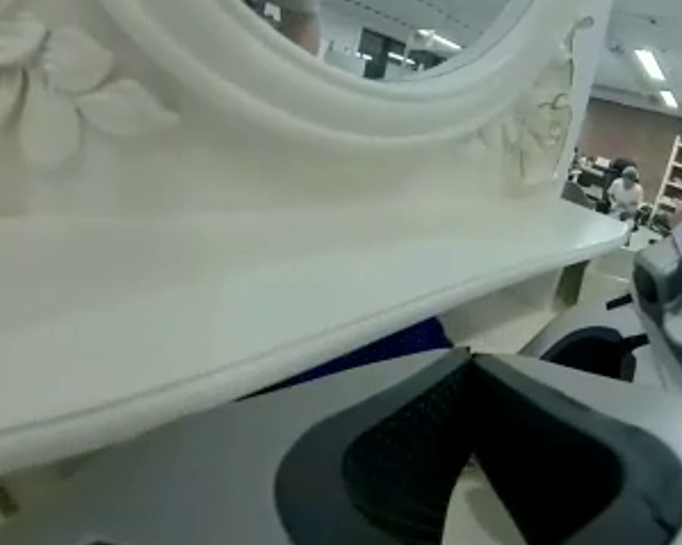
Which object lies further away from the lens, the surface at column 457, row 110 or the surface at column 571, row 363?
surface at column 457, row 110

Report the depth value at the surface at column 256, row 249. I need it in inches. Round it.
8

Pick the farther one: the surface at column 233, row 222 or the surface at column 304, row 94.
surface at column 233, row 222

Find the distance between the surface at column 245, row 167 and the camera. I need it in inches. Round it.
8

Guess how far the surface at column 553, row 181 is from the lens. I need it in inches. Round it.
16

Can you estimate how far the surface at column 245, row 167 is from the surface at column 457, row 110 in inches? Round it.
7

